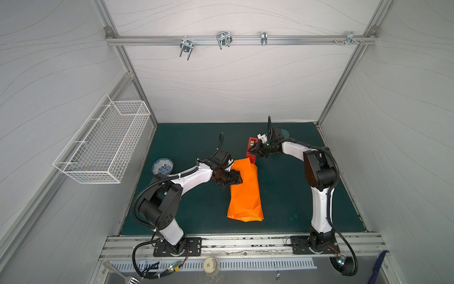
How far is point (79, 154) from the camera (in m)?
0.605
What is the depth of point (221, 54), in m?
0.904
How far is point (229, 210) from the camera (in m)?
0.808
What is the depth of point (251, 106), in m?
1.193
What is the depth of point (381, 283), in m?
0.684
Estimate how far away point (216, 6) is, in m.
0.744
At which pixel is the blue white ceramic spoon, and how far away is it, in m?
(161, 165), 0.995 m
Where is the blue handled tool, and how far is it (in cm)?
(372, 280), 68.3 cm
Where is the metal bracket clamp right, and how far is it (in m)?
(349, 37), 0.787 m
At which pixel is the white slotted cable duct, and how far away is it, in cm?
(136, 266), 68.3 cm
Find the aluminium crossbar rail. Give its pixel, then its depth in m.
(224, 38), 0.795 m
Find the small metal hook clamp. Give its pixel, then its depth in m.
(264, 41), 0.804 m
